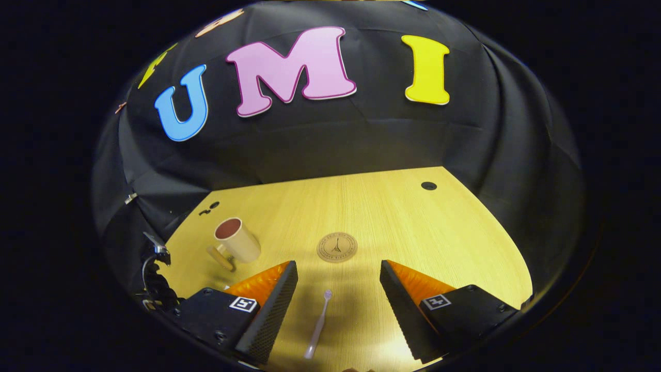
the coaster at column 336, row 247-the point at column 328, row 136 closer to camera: The coaster at column 336, row 247.
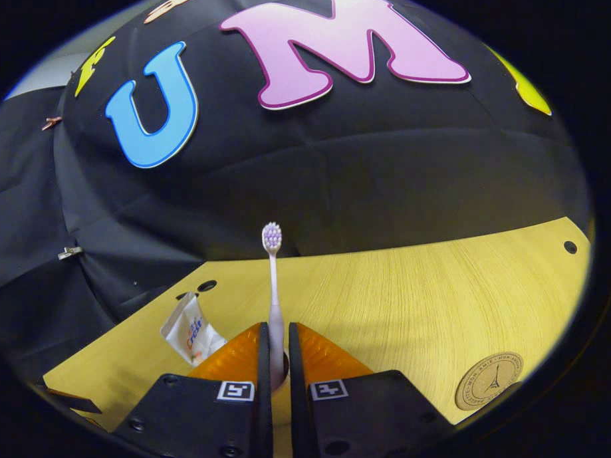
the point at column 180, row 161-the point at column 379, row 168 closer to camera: The point at column 379, row 168.
